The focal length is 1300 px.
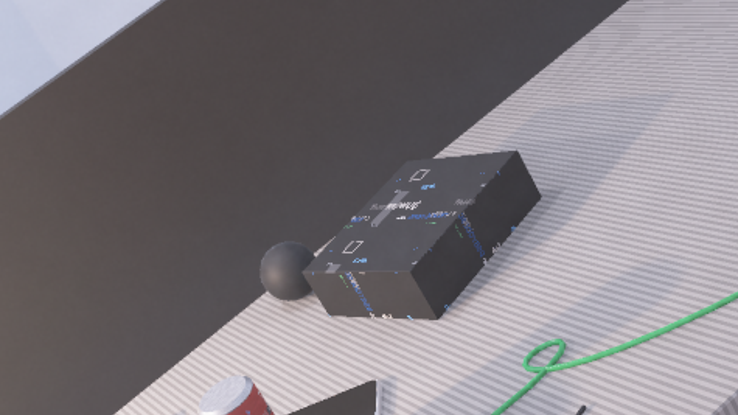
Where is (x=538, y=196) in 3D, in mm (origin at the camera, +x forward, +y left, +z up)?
(1382, -176, 11)

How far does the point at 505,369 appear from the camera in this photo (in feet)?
3.771

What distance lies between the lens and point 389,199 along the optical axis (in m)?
1.415

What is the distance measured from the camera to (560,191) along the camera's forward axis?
137.8 cm

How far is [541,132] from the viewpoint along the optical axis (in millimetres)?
1521

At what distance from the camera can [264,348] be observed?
1405 millimetres

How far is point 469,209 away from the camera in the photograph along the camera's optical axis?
1.312 metres

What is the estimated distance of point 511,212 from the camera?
1354 mm

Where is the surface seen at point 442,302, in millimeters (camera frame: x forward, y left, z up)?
(1280, -71, -93)

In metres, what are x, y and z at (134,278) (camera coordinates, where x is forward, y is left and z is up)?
(1.567, 0.285, -0.086)

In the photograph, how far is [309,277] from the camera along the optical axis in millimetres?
1368

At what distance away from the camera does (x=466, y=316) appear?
125.7cm
